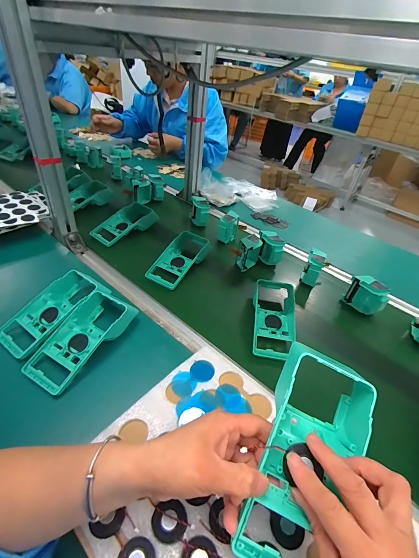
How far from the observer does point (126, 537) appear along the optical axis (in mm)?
265

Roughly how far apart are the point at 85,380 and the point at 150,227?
50.0 cm

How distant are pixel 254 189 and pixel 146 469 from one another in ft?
3.266

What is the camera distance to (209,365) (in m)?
0.416

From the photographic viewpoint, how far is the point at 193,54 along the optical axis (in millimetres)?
744

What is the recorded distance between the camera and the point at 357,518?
197mm

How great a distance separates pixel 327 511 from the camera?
0.200 metres

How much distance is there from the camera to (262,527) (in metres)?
0.277

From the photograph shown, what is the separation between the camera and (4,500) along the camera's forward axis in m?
0.239

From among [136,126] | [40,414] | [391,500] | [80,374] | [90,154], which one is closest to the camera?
[391,500]

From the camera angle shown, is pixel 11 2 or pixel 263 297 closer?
pixel 11 2

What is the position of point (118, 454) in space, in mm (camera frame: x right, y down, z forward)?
(-78, 151, 240)

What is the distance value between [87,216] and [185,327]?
1.841 feet

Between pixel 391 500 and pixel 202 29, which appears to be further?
pixel 202 29

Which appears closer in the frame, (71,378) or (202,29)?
(71,378)

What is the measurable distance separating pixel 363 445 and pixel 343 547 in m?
0.084

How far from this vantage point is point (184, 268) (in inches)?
26.74

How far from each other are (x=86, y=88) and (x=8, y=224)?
2212mm

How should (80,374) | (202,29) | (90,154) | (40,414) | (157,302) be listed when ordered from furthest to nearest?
(90,154), (202,29), (157,302), (80,374), (40,414)

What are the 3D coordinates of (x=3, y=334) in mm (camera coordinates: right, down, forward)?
(-361, 98, 489)

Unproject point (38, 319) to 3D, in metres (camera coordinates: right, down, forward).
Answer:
(-0.318, 0.075, 0.517)

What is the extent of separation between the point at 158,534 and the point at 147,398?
139 millimetres

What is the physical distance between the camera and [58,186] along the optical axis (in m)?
0.642
